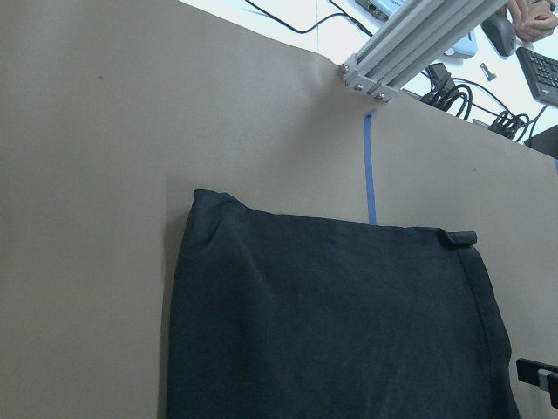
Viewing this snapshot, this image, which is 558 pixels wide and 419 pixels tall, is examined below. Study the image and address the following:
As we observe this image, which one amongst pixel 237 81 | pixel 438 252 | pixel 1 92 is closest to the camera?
pixel 1 92

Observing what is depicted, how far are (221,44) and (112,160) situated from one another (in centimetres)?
17.2

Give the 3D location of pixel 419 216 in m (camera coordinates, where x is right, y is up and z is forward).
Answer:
(0.159, -0.005, 0.461)

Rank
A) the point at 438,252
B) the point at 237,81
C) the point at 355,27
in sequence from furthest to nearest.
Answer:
the point at 355,27
the point at 438,252
the point at 237,81

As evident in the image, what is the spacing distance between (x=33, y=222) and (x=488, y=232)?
0.490 m

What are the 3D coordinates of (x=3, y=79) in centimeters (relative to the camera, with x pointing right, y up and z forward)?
(-20.2, 9.7, 29.5)

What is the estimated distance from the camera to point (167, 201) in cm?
32.5

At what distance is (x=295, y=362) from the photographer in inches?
12.61

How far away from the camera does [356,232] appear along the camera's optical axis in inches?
15.85

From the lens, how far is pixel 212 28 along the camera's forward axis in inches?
16.03

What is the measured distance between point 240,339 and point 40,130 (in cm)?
21.2

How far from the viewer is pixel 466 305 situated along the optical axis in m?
0.434

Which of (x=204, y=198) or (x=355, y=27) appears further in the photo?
(x=355, y=27)

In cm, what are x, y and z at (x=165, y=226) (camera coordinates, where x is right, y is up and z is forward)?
(-8.9, -1.1, 31.8)

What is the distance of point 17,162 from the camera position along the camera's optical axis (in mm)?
281

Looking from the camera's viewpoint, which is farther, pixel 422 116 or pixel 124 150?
pixel 422 116

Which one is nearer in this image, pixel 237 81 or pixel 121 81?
pixel 121 81

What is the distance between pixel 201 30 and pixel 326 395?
35.3 cm

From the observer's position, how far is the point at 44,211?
279mm

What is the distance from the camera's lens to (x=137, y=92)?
34.4cm

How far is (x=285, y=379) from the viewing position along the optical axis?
31.1cm

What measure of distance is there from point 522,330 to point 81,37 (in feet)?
1.815

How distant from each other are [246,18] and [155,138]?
33.7cm
